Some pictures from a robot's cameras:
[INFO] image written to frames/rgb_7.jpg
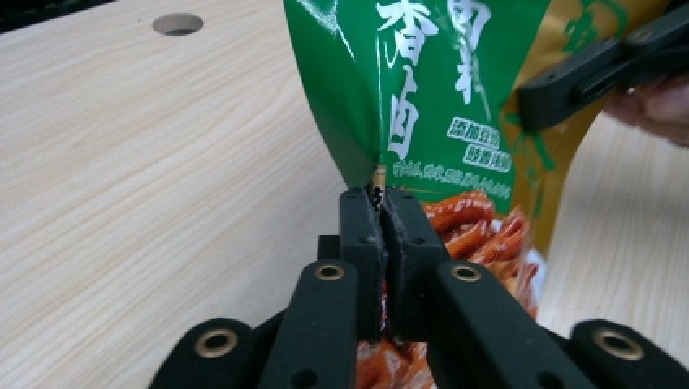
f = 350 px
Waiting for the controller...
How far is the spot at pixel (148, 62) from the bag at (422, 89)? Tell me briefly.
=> Around 11.7 in, point to point.
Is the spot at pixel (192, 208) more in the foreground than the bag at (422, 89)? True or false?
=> false
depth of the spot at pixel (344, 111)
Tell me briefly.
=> About 4.3 in.
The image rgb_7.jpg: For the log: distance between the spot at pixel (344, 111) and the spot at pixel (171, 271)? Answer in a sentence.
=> It's about 5.8 in.
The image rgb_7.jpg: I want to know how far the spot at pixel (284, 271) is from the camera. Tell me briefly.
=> Roughly 8.0 in from the viewpoint.
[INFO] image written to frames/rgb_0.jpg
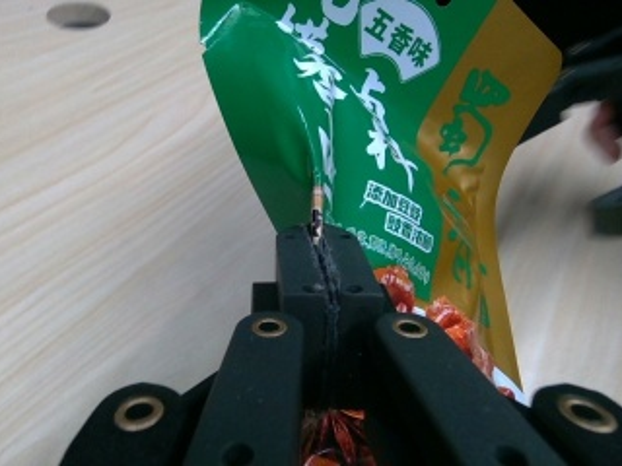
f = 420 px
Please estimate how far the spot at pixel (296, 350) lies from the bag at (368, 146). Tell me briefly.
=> About 3.0 in, straight-line.
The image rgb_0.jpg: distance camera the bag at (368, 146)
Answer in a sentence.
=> It's about 4.9 in away.
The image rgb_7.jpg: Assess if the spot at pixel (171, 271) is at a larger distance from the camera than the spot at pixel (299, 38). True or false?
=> true
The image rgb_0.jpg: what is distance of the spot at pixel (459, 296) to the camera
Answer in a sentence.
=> It's roughly 5.7 in from the lens.
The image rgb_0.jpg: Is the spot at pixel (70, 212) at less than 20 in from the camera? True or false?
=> true
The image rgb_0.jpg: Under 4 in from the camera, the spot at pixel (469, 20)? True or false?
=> false
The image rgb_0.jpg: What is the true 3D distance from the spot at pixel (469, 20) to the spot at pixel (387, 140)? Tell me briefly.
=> About 2.0 in.
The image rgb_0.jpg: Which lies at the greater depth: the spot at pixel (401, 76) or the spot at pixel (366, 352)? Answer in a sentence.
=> I'd go with the spot at pixel (401, 76).
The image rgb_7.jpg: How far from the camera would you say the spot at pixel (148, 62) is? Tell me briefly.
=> Looks like 12.5 in.
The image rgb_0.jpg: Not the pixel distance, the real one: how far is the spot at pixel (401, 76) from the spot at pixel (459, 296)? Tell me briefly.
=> Roughly 2.9 in.
